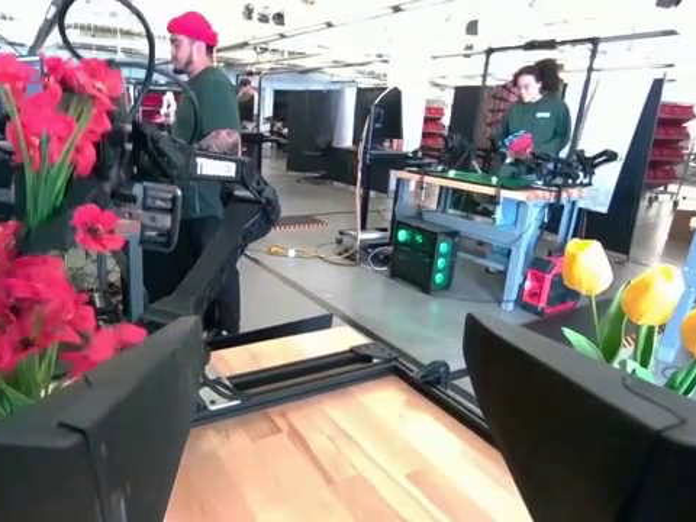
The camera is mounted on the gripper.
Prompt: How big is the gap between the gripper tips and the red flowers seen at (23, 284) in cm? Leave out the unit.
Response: 27.3

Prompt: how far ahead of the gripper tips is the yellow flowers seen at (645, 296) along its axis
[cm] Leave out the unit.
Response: 20.2

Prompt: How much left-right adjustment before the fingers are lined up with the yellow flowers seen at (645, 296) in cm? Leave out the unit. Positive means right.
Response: 24.8

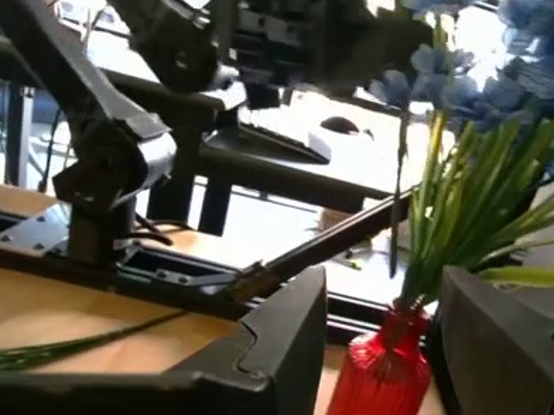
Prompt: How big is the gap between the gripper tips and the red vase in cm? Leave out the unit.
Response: 19.0

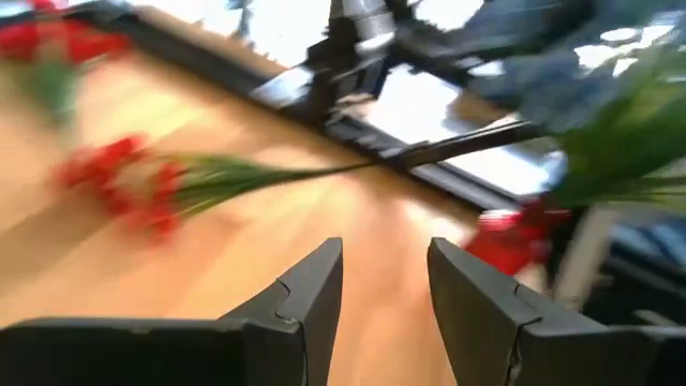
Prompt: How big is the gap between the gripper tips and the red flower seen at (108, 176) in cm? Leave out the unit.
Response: 29.8

